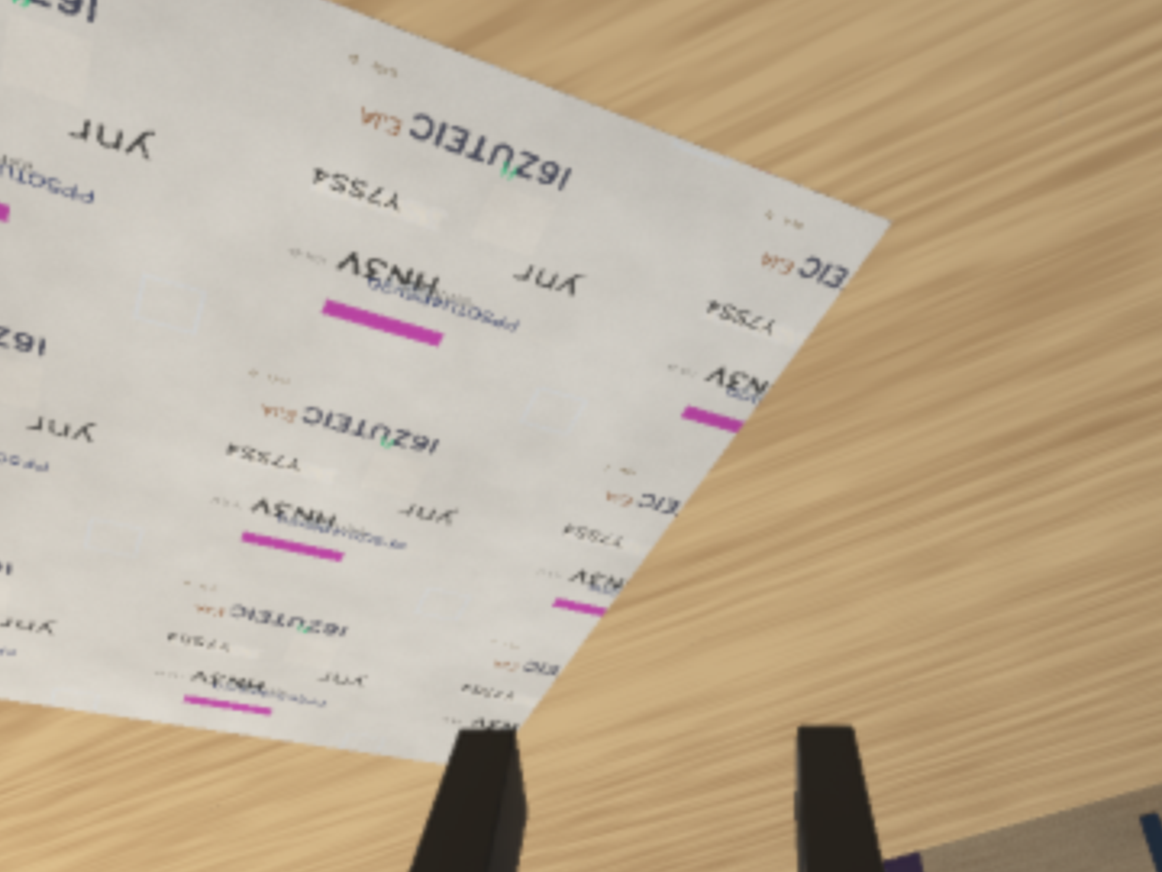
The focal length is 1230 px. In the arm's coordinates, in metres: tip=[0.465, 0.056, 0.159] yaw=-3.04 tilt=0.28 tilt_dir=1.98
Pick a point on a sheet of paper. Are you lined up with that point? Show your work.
Sheet of paper: pixel (298, 340)
Spot straight below the gripper: (620, 42)
Error right in the image ≈ -0.087 m
Error up in the image ≈ -0.078 m
Image right, in the arm's axes = (cos(yaw), sin(yaw)) = (cos(-3.04), sin(-3.04)) = (-0.995, -0.101)
Image up, in the arm's axes = (-sin(yaw), cos(yaw)) = (0.101, -0.995)
Move = error right × image right + error up × image up = -0.087 × (-0.995, -0.101) + (-0.078) × (0.101, -0.995) = (0.079, 0.086) m
New position = tip + move = (0.465, 0.056) + (0.079, 0.086) = (0.544, 0.142) m
Distance to move = √(0.079² + 0.086²) = 0.117 m
Lined up (within 0.02 m)? 0.117 ≥ 0.02, so no
